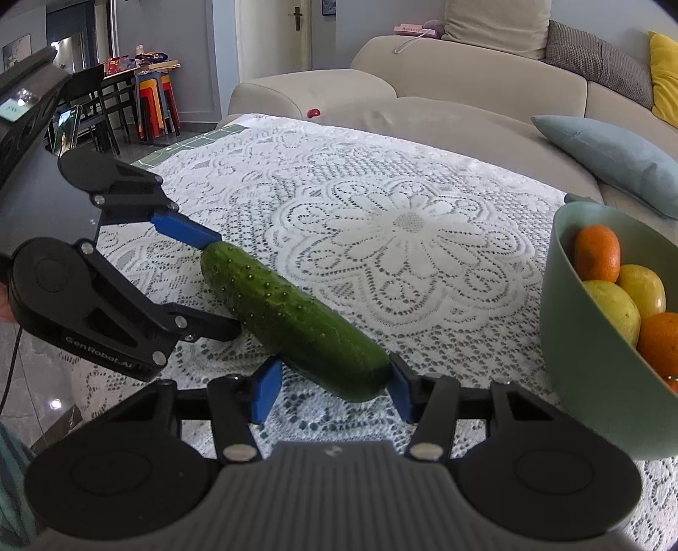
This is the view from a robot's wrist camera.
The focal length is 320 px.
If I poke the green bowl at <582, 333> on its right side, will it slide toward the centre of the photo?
yes
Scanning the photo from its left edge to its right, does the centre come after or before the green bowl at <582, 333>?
before
